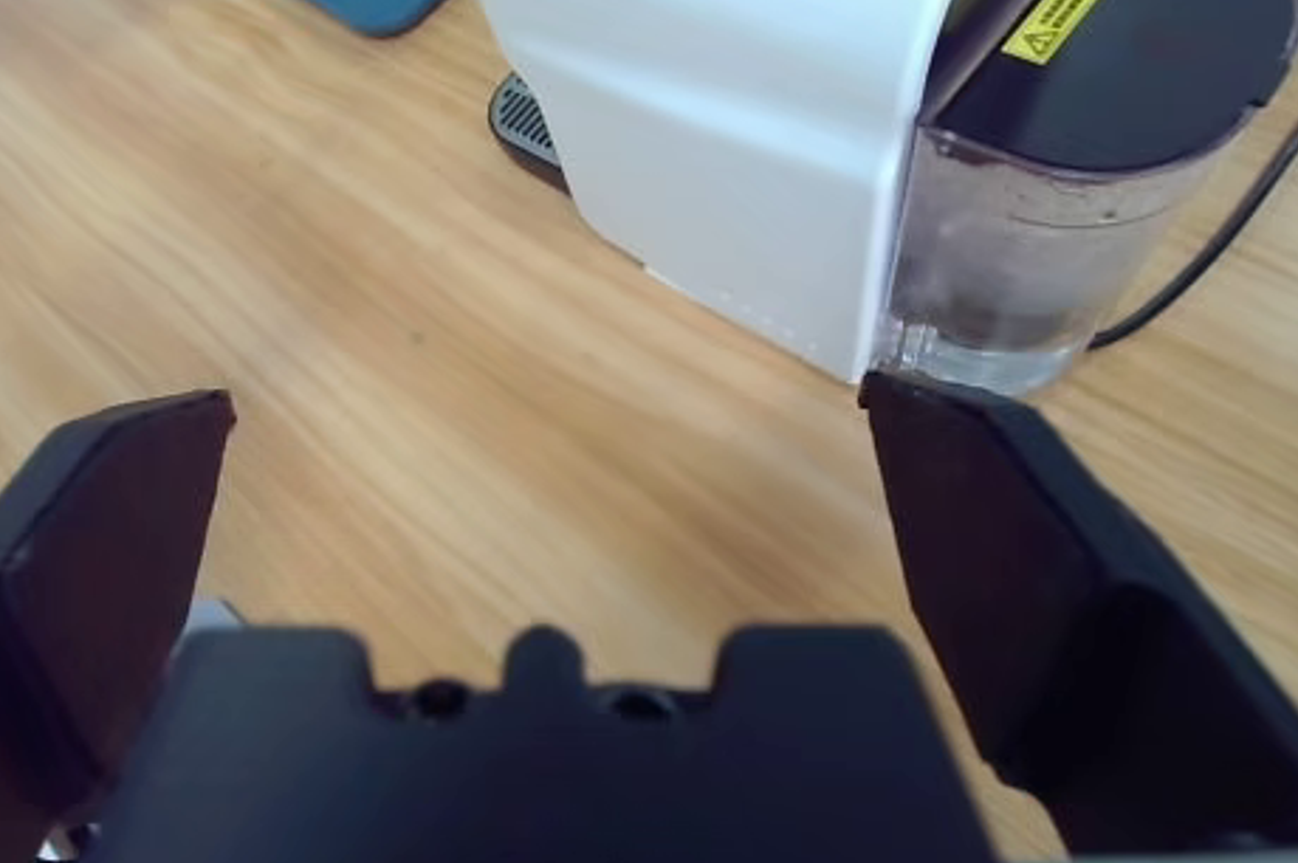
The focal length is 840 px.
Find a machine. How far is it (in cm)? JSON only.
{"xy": [757, 35], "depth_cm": 24.9}
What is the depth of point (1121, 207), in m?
0.223
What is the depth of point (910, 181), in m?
0.255
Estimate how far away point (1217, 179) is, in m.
0.376
